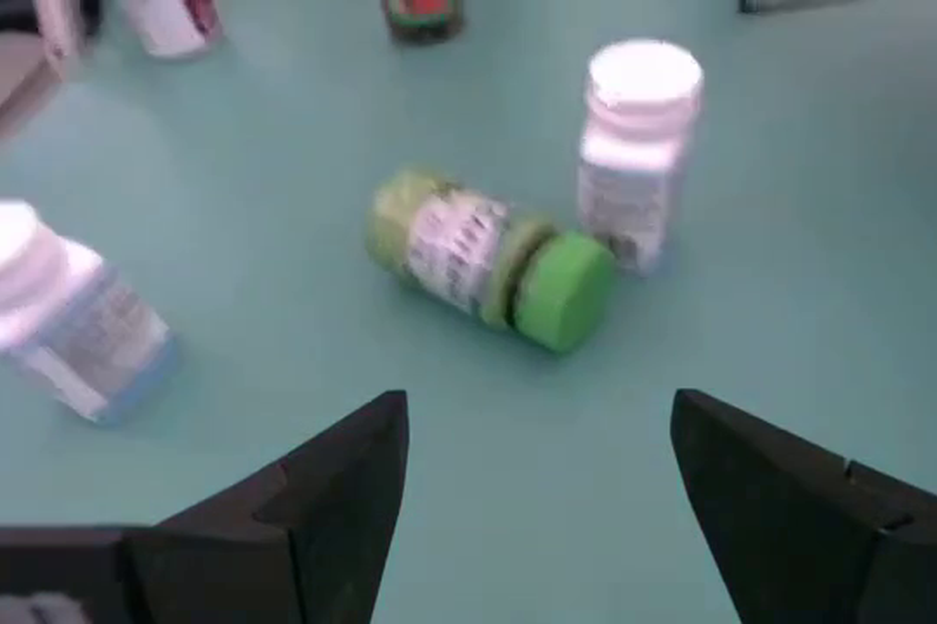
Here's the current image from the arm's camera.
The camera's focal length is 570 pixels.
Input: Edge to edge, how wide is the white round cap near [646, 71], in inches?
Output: 1.6
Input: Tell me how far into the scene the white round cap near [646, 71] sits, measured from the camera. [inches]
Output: 7.9
